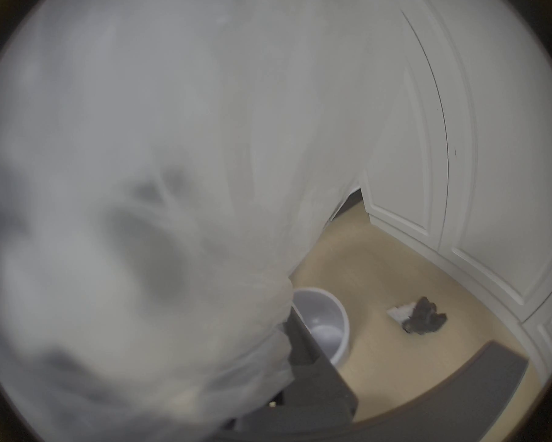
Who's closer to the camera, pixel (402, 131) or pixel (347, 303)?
Pixel (402, 131) is closer.
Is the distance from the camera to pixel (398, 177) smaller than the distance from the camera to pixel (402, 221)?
Yes
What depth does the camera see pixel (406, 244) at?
Pixel (406, 244) sits about 0.57 meters away.
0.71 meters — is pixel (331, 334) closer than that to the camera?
Yes
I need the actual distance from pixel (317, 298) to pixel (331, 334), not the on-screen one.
Around 0.19 meters.
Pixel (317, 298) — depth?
The camera is 0.39 meters from pixel (317, 298).
